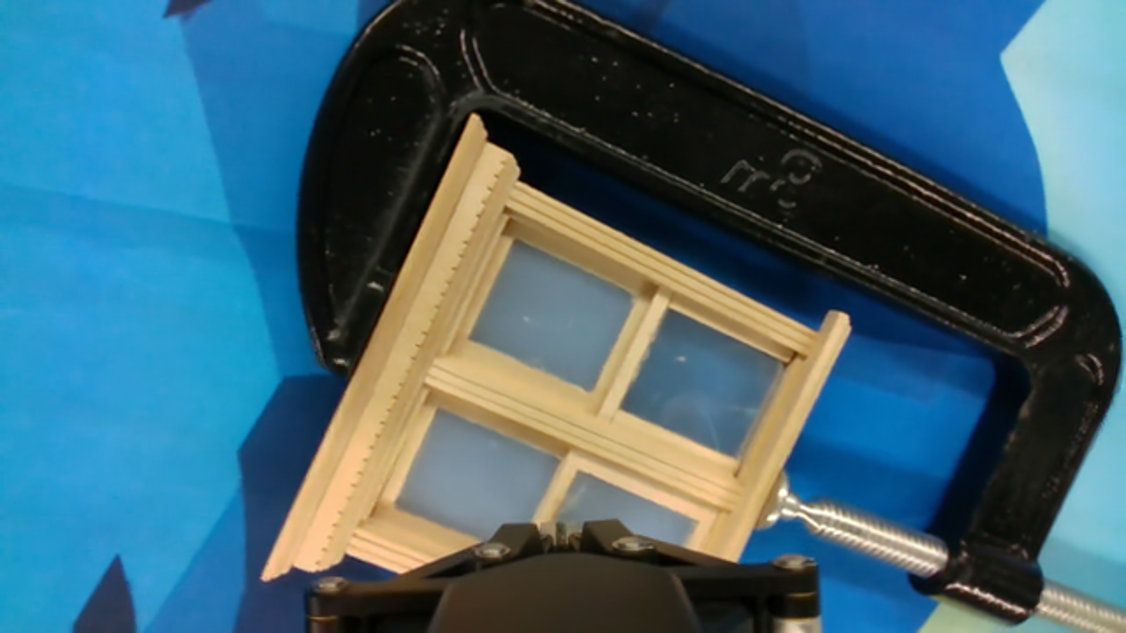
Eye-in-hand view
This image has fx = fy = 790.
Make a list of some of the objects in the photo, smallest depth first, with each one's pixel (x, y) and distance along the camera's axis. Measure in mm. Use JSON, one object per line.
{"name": "black metal C-clamp", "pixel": [391, 116], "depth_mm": 252}
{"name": "wooden miniature window", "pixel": [528, 359], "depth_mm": 280}

